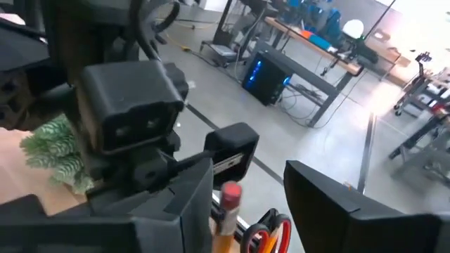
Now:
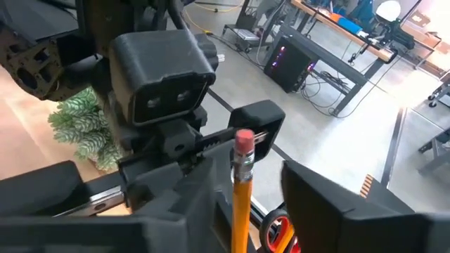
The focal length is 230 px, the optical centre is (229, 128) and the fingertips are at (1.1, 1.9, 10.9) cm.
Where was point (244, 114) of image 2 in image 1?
[218, 138]
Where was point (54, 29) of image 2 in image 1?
[24, 59]
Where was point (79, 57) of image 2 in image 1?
[50, 85]
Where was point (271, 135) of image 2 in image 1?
[247, 158]
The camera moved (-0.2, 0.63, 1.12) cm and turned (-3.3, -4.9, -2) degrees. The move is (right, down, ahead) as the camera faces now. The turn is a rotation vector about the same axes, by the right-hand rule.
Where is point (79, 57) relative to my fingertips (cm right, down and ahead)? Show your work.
Match in image 1: (50, 85)
Lens distortion: small
With the camera's turn undone = (50, 85) rotated by (3.3, 4.9, 2) degrees = (79, 68)
Parallax in y = 68 - 57 = 11 px
Pixels from centre = 68 - 128 = -60 px
Depth = (focal length * move down - pixels from centre * move ahead) / parallax = (230 * 0.63 - (-60) * 1.12) / 11 = (144.9 - (-67.2)) / 11 = 212.1 / 11 = 19.3 cm
Right of the camera ≈ -12.8 cm
Down from the camera ≈ -6.1 cm
From the fingertips = (right, down, depth) - fingertips = (-12.8, -6.1, 19.3) - (1.1, 1.9, 10.9) = (-13.9, -8.0, 8.4) cm
Is that point where the fingertips would close? no
